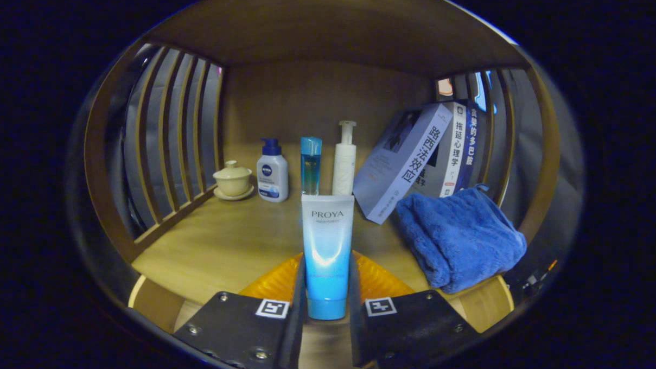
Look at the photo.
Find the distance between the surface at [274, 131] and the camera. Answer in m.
Roughly 0.378m.
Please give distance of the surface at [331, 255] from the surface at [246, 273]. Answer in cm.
Somewhere around 11.1cm.
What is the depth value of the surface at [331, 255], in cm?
That's 11.8cm.
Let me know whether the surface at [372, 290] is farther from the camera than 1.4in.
yes
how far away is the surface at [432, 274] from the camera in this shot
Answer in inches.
The depth is 5.5in.
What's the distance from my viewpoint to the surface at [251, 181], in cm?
Around 41.0cm.
